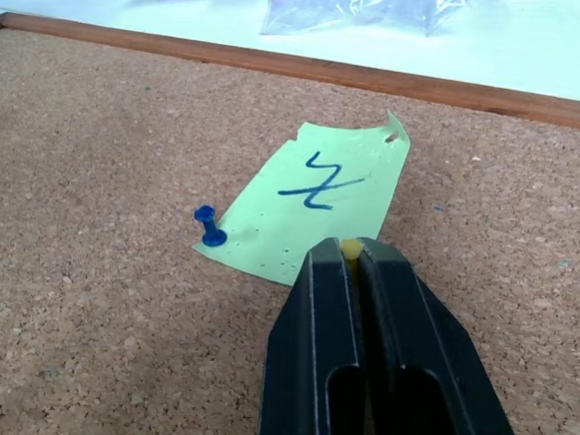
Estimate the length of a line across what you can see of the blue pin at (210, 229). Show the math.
True size ≈ 1.3 cm
Endpoints: (203, 206), (216, 246)
Size in the image = √((216 − 203)² + (246 − 206)²) = 42 px
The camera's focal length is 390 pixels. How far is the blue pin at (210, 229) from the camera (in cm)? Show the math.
Depth = focal length × true size ÷ size in the image = 390 × 1.3 ÷ 42 = 12.1 cm
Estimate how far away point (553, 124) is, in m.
0.154
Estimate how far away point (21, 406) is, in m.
0.089
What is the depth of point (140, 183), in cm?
14.2
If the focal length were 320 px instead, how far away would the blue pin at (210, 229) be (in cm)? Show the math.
Depth = focal length × true size ÷ size in the image = 320 × 1.3 ÷ 42 = 9.9 cm
